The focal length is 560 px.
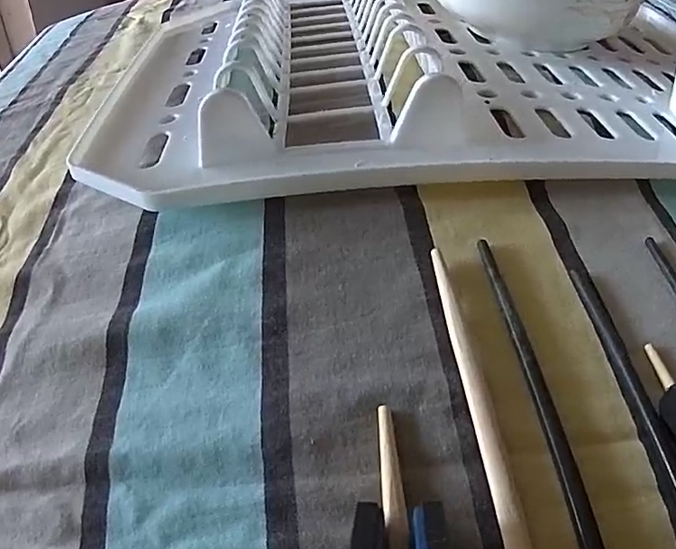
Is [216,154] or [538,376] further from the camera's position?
[216,154]

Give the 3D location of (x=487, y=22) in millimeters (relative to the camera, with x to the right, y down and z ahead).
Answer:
(83, -154, 299)

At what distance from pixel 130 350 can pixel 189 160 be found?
0.303 ft

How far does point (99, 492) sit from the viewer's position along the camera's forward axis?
13.1cm

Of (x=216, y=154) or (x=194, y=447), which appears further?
(x=216, y=154)

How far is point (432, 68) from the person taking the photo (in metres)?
0.213

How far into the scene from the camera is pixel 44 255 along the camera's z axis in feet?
0.679

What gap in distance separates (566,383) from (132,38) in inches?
16.57

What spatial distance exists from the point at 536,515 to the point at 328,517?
51 millimetres

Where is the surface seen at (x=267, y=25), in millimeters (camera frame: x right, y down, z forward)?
(-43, -147, 302)

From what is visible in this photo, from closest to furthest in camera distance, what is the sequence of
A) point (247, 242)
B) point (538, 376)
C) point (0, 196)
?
1. point (538, 376)
2. point (247, 242)
3. point (0, 196)

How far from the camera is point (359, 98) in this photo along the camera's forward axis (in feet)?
0.868

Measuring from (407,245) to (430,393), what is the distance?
0.061m

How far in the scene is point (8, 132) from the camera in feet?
1.026

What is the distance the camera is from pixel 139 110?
27.2 centimetres

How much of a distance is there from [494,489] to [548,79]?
9.70 inches

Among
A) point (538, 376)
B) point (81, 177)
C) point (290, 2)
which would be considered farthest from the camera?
point (290, 2)

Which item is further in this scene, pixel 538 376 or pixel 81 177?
pixel 81 177

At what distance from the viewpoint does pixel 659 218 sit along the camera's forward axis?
198mm

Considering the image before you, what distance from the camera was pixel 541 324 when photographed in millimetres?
162

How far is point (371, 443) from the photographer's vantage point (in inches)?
5.37

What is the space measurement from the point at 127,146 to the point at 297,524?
189mm

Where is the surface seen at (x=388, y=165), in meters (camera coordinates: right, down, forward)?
(0.018, -0.042, 0.207)
